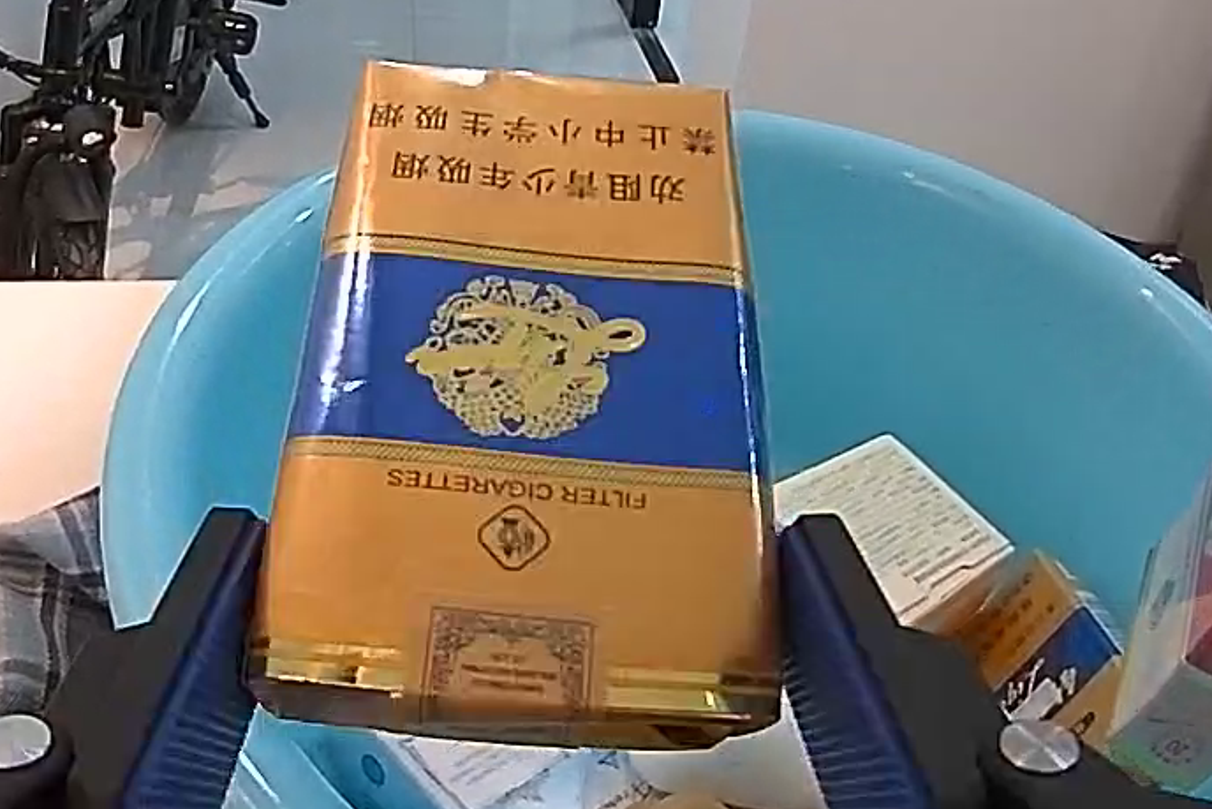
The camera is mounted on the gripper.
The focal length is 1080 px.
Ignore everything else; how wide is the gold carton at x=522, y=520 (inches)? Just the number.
2.0
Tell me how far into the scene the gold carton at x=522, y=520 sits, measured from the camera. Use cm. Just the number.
10.9
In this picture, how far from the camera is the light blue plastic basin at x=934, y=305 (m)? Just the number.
0.337
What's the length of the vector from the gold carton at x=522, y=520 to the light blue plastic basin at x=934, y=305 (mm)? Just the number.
267
